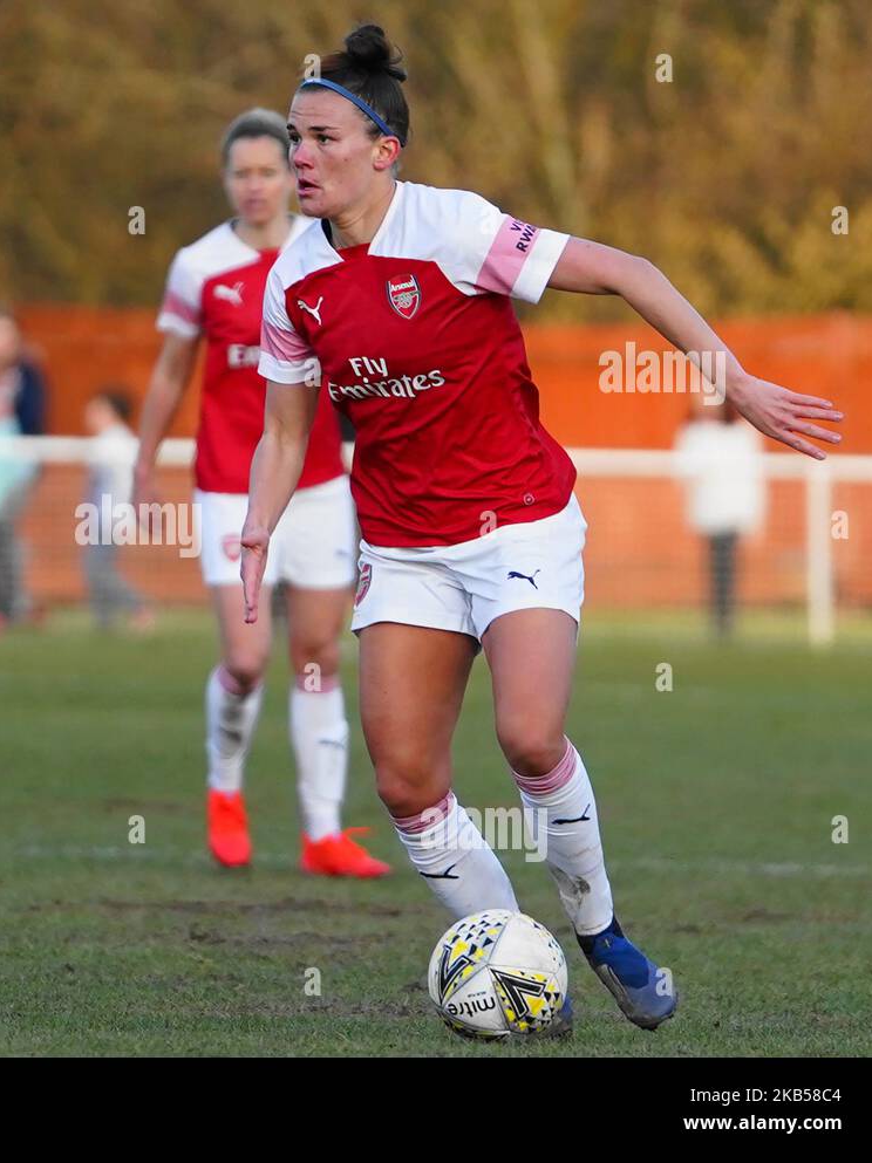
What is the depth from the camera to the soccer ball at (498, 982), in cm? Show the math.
Edge pixels: (427, 975), (569, 975)
Physical size across the line of sight ≈ 31.8 cm
Size in the image = 569 − 427 = 142 px
Focal length ≈ 2480 px
Depth = focal length × physical size / size in the image = 2480 × 31.8 / 142 = 555.4 cm
